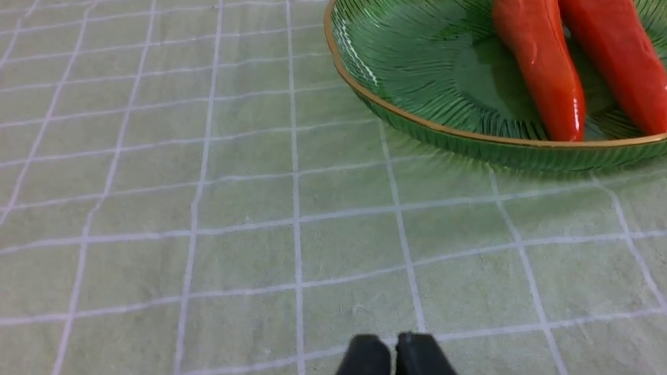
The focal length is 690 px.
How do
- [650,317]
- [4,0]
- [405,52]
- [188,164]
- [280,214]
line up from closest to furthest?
1. [650,317]
2. [280,214]
3. [188,164]
4. [405,52]
5. [4,0]

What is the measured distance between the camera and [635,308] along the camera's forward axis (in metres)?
0.27

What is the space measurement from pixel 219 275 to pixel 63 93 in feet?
0.67

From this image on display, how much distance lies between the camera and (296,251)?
0.31 meters

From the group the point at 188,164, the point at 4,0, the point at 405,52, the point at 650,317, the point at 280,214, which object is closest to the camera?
the point at 650,317

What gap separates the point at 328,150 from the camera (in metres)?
0.37

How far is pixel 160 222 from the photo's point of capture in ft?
1.11

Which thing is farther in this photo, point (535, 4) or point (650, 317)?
point (535, 4)

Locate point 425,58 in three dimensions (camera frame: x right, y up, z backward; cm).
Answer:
(5.6, 7.9, -42.2)

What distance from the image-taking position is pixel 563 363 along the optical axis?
250 mm

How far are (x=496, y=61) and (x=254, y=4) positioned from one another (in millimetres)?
192

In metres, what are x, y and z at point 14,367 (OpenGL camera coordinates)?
(-0.125, -0.071, -0.280)

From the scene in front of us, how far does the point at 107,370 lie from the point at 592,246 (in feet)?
0.67

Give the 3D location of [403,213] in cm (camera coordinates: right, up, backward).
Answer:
(3.3, -1.2, -32.3)

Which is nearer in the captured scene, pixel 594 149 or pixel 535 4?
pixel 594 149

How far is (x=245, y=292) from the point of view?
11.66 inches

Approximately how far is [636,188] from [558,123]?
5.1 centimetres

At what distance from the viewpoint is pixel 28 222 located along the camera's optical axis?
1.142 ft

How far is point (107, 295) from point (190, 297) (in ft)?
0.12

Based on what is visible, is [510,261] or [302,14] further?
[302,14]

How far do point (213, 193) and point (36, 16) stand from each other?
10.53 inches

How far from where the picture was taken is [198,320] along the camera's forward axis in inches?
11.30

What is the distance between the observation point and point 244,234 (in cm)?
32.5
